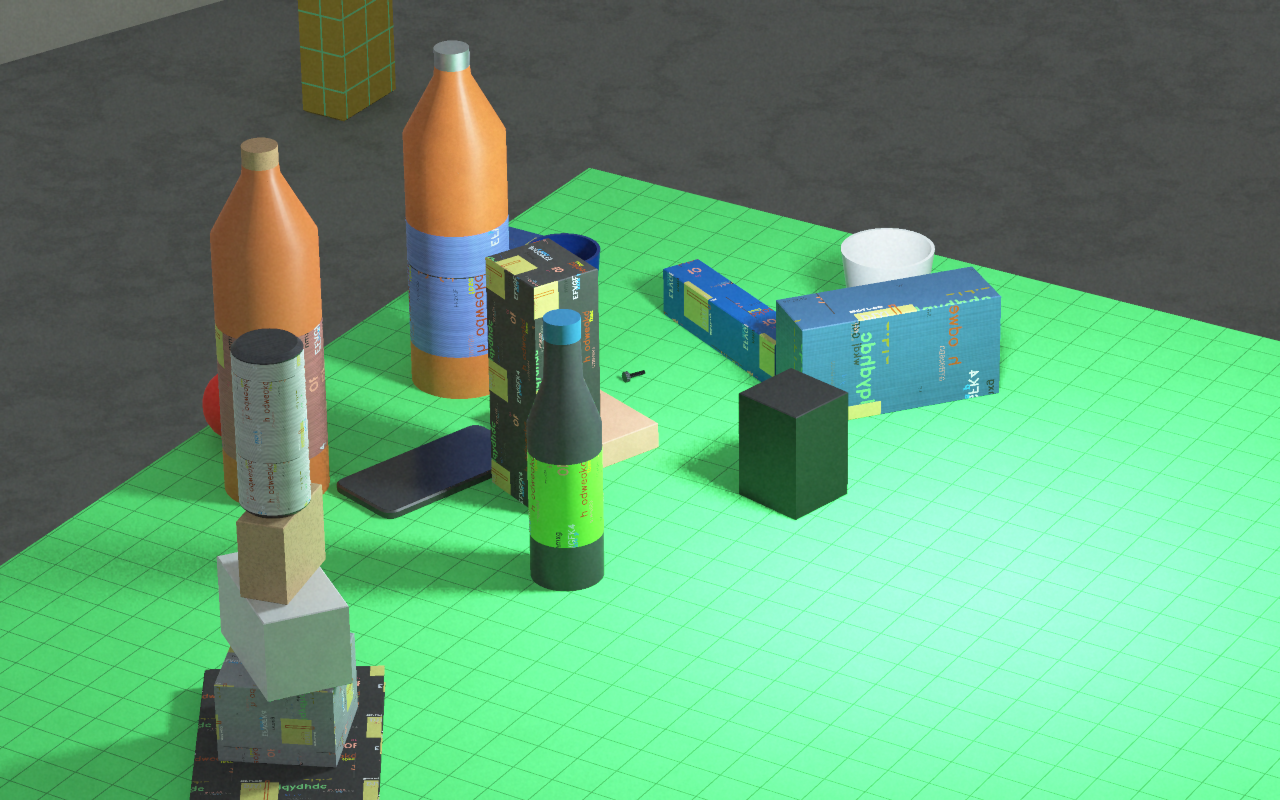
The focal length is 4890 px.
- What is the depth value of the bottle at (452,225) in meters? No need to be exact.
= 4.1
- For this image, determine the depth of the spot at pixel (617,274). Report lengths in meters. No need to be exact.
= 4.4
- Estimate depth: the box at (722,316). Report lengths in meters. No need to be exact.
= 4.3
